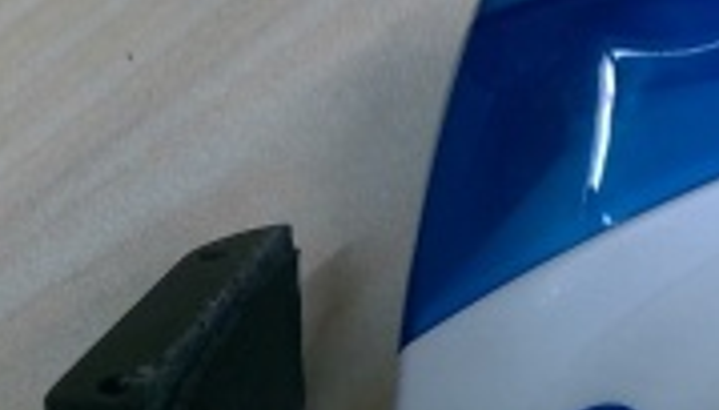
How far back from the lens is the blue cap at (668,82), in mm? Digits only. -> 76
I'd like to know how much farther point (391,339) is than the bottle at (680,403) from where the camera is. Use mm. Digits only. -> 40
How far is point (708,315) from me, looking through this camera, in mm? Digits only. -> 71
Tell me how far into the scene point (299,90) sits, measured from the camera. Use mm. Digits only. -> 116
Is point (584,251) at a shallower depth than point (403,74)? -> yes
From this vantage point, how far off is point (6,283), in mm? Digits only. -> 118
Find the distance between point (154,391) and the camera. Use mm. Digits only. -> 68
